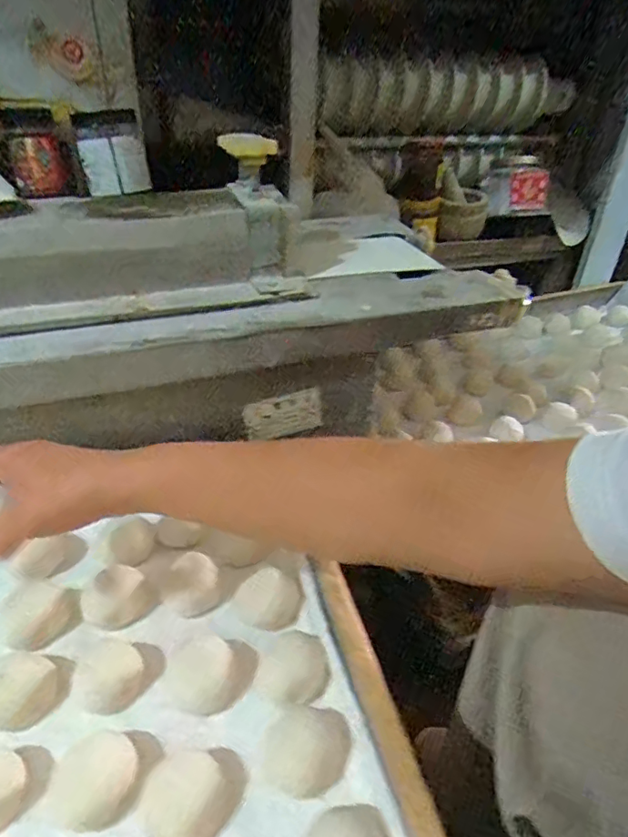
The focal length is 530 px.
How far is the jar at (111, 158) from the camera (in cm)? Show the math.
Edge pixels: (103, 110), (120, 195)
True span ≈ 12.2 cm
Span in the image = √((120 - 103)² + (195 - 110)²) = 87 px
Distance from the camera = focal length · true span / span in the image = 530 · 12.2 / 87 = 74.3 cm
